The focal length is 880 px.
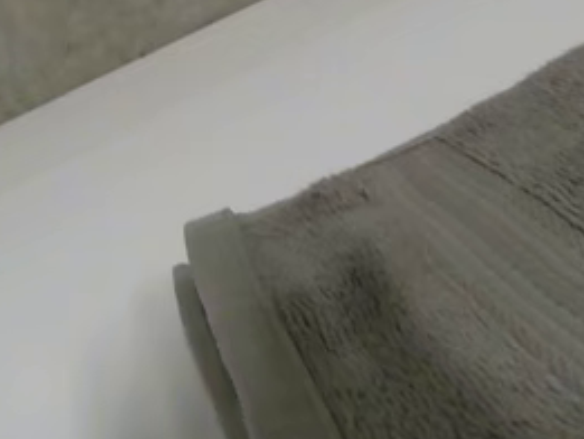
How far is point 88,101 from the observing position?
24.17 inches

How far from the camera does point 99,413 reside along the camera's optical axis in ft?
0.925

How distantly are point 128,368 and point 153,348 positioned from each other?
1.0cm

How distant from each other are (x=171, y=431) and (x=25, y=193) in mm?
271

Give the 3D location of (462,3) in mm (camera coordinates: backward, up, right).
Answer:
(-482, 121, 96)

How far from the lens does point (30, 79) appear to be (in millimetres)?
656

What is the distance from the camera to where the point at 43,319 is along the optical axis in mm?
352

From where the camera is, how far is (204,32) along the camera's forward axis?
657mm

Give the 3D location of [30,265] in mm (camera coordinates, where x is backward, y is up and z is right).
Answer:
(-403, -20, -116)

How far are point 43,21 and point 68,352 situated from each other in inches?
15.27

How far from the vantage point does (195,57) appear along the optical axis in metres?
0.607

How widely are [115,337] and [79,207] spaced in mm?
142

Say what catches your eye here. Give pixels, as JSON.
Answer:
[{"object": "towel", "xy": [578, 384]}]

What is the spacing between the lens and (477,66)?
395 mm

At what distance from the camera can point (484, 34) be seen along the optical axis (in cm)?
42.4
